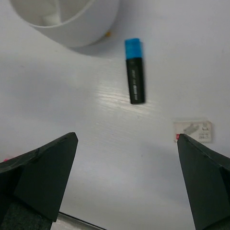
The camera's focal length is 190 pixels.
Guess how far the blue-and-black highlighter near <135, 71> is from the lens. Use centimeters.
It's about 29.7 centimeters away.
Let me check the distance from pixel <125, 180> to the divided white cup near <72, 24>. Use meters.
~0.245 meters
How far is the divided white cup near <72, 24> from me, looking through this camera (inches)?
About 9.9 inches from the camera.
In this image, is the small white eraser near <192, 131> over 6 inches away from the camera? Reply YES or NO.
YES
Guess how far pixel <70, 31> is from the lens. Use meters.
Close to 0.265 meters.
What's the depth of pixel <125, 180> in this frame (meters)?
Somewhere near 0.309 meters.
